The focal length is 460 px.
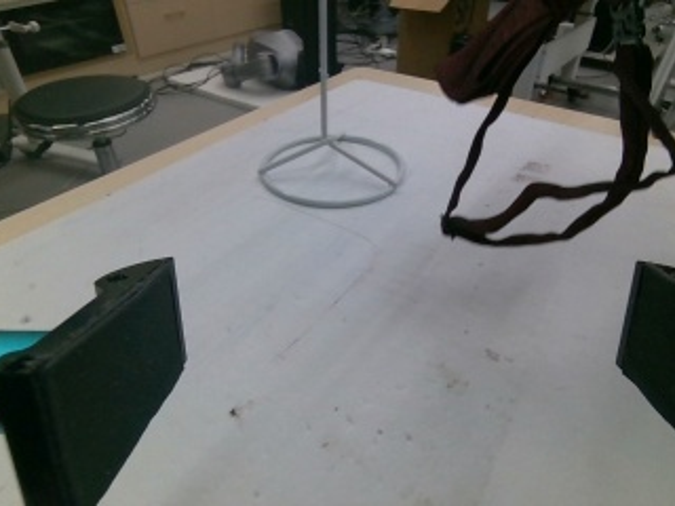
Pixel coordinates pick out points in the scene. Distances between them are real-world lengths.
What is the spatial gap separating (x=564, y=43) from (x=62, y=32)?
2470 mm

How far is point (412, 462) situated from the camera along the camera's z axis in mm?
213

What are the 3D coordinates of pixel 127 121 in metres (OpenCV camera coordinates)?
(-0.502, -0.317, 1.114)

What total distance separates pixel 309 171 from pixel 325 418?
26.1 cm

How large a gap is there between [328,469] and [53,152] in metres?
2.114

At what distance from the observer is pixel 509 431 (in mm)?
225

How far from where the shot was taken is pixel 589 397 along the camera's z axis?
239 millimetres

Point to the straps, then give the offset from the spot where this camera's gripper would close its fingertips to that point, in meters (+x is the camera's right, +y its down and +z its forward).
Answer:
[541, 199], offset (0.164, -0.055, 0.280)

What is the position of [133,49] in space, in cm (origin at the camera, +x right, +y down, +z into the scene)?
(-114.1, -114.5, 260.4)

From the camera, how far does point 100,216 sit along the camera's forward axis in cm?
38.3

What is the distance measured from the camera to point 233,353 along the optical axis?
267 mm

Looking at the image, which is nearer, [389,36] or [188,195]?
[188,195]

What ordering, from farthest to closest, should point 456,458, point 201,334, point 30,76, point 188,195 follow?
1. point 30,76
2. point 188,195
3. point 201,334
4. point 456,458

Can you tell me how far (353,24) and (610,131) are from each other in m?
3.052

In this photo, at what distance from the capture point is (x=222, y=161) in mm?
456

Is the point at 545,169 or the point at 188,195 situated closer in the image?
the point at 188,195

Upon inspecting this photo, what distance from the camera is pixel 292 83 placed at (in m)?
2.355

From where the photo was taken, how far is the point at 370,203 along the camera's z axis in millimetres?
392
